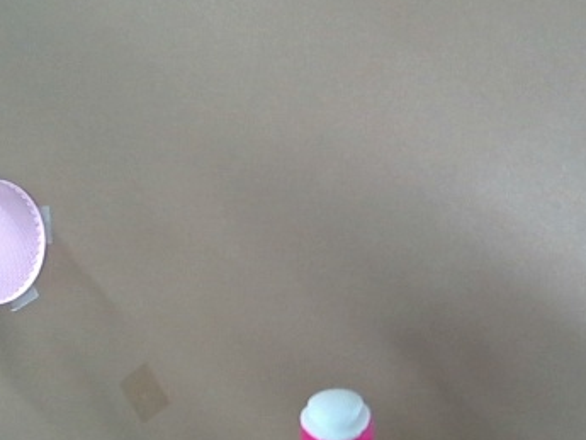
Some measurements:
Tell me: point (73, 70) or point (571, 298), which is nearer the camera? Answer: point (571, 298)
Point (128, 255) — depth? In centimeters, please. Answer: 42.2 cm
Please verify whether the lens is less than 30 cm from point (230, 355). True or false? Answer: false
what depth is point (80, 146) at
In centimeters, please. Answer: 43.9 cm
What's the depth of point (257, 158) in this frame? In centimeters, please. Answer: 39.4 cm
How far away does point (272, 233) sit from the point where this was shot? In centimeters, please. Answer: 38.8 cm
